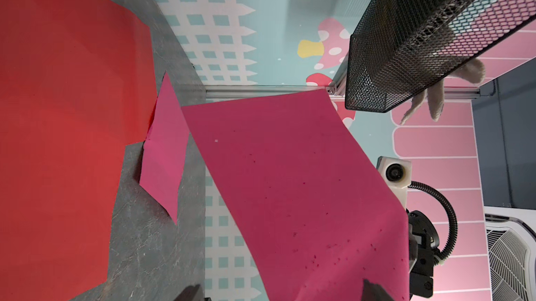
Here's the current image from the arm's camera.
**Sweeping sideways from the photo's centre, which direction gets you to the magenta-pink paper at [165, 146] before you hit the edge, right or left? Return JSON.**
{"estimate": "left"}

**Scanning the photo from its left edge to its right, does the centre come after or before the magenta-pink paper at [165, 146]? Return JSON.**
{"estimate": "after"}

